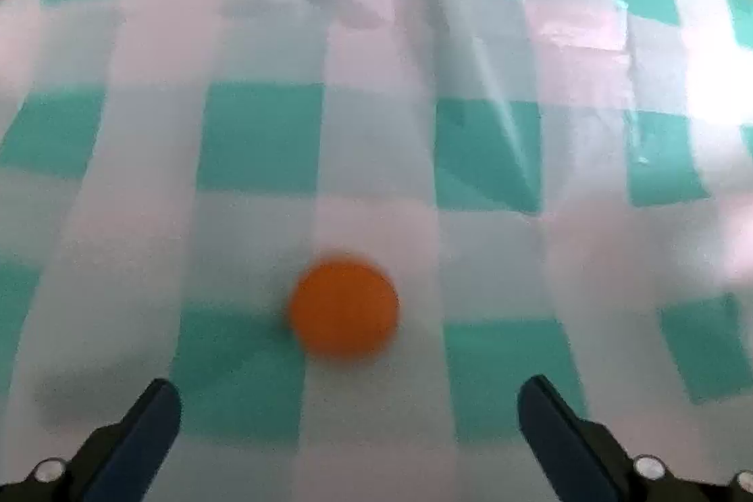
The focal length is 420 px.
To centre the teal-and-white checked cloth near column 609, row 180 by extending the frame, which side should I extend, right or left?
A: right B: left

A

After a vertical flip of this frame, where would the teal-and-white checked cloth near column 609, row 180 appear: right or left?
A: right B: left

A

